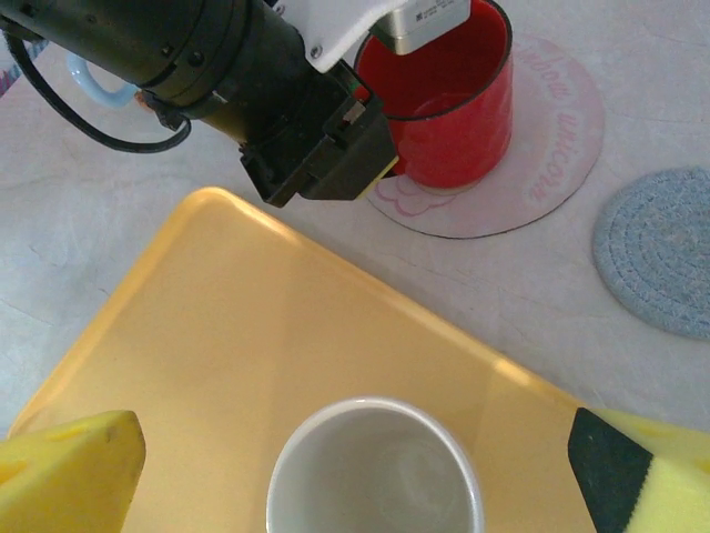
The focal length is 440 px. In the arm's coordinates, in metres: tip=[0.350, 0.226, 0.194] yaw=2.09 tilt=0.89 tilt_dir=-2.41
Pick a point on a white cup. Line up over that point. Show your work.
White cup: pixel (375, 478)
Spot straight below the gripper: (433, 446)
Error right in the image: about -0.034 m
Error up in the image: about -0.016 m
Image right, in the arm's axes = (cos(yaw), sin(yaw)) = (cos(2.09), sin(2.09)) = (-0.496, 0.868)
Image up, in the arm's axes = (-sin(yaw), cos(yaw)) = (-0.868, -0.496)
Move = error right * image right + error up * image up = -0.034 * (-0.496, 0.868) + (-0.016) * (-0.868, -0.496) = (0.031, -0.022) m
Goal = tip + move = (0.350, 0.226) + (0.031, -0.022) = (0.381, 0.204) m
Length of the move = sqrt(0.031^2 + (-0.022)^2) = 0.038 m
Lined up before the move (within 0.02 m)? 0.038 >= 0.02, so no
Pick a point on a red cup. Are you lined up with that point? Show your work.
Red cup: pixel (449, 122)
Spot straight below the gripper: (433, 446)
Error right in the image: about 0.028 m
Error up in the image: about 0.157 m
Image right, in the arm's axes = (cos(yaw), sin(yaw)) = (cos(2.09), sin(2.09)) = (-0.496, 0.868)
Image up, in the arm's axes = (-sin(yaw), cos(yaw)) = (-0.868, -0.496)
Move = error right * image right + error up * image up = 0.028 * (-0.496, 0.868) + 0.157 * (-0.868, -0.496) = (-0.150, -0.054) m
Goal = tip + move = (0.350, 0.226) + (-0.150, -0.054) = (0.200, 0.172) m
Length of the move = sqrt((-0.150)^2 + (-0.054)^2) = 0.159 m
Lined up (within 0.02 m)? 0.159 >= 0.02, so no
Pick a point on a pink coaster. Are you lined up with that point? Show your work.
Pink coaster: pixel (555, 156)
Spot straight below the gripper: (433, 446)
Error right in the image: about 0.096 m
Error up in the image: about 0.179 m
Image right, in the arm's axes = (cos(yaw), sin(yaw)) = (cos(2.09), sin(2.09)) = (-0.496, 0.868)
Image up, in the arm's axes = (-sin(yaw), cos(yaw)) = (-0.868, -0.496)
Move = error right * image right + error up * image up = 0.096 * (-0.496, 0.868) + 0.179 * (-0.868, -0.496) = (-0.203, -0.005) m
Goal = tip + move = (0.350, 0.226) + (-0.203, -0.005) = (0.147, 0.221) m
Length of the move = sqrt((-0.203)^2 + (-0.005)^2) = 0.203 m
Lined up (within 0.02 m)? 0.203 >= 0.02, so no
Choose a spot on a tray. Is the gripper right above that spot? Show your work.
Tray: pixel (244, 322)
Spot straight below the gripper: (433, 446)
Error right in the image: about -0.130 m
Error up in the image: about 0.085 m
Image right, in the arm's axes = (cos(yaw), sin(yaw)) = (cos(2.09), sin(2.09)) = (-0.496, 0.868)
Image up, in the arm's axes = (-sin(yaw), cos(yaw)) = (-0.868, -0.496)
Move = error right * image right + error up * image up = -0.130 * (-0.496, 0.868) + 0.085 * (-0.868, -0.496) = (-0.009, -0.155) m
Goal = tip + move = (0.350, 0.226) + (-0.009, -0.155) = (0.341, 0.071) m
Length of the move = sqrt((-0.009)^2 + (-0.155)^2) = 0.155 m
Lined up (within 0.02 m)? 0.155 >= 0.02, so no
